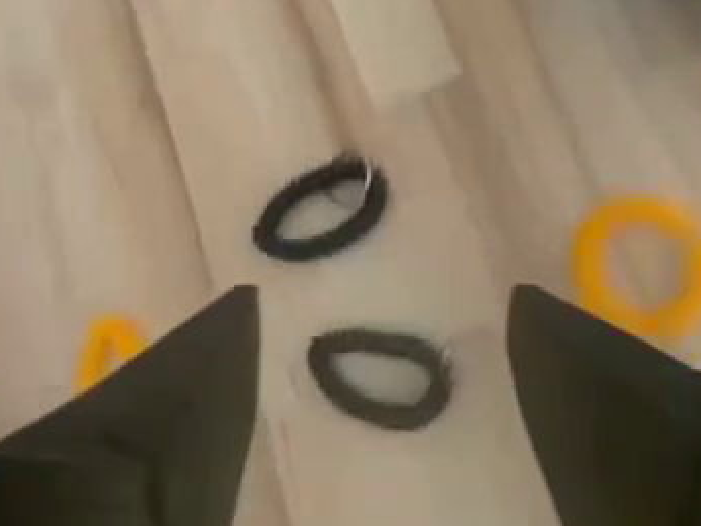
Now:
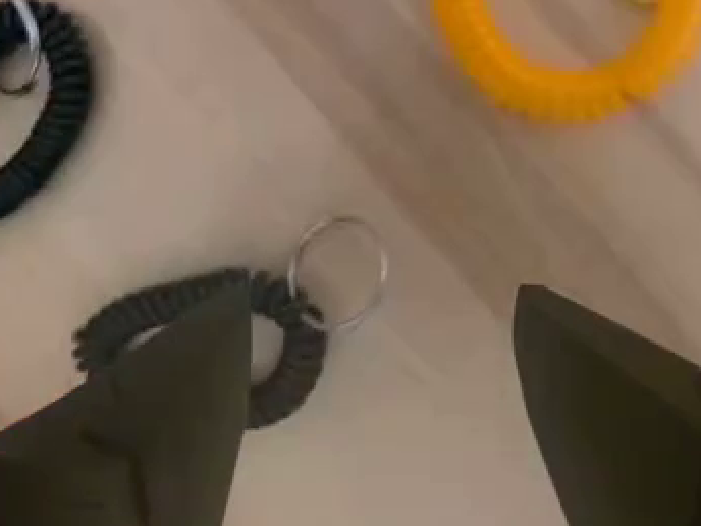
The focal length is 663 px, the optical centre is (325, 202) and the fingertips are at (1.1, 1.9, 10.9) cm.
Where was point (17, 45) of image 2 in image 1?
[351, 182]
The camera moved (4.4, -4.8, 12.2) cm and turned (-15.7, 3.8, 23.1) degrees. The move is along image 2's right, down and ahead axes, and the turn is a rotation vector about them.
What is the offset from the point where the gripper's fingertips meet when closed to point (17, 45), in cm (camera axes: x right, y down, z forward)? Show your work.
Match in image 1: (351, 182)
Lens distortion: small
Corrected for the turn = (351, 182) rotated by (15.7, -3.8, -23.1) degrees = (260, -1)
Shift in x = 260 - 17 = 243 px
Pixels from centre = 260 - 325 = -65 px
Depth = (focal length · move right - pixels from centre · move ahead) / shift = (663 · 4.4 - (-65) · 12.2) / 243 = (2917.2 - (-793)) / 243 = 3710.2 / 243 = 15.3 cm
Right of the camera = (x - centre x) · depth / focal length = (17 - 325) · 15.3 / 663 = -7.1 cm
Down from the camera = (y - centre y) · depth / focal length = (45 - 202) · 15.3 / 663 = -3.6 cm
Offset = (right, down, depth) - fingertips = (-7.1, -3.6, 15.3) - (1.1, 1.9, 10.9) = (-8.2, -5.5, 4.4) cm
Between the fingers? no
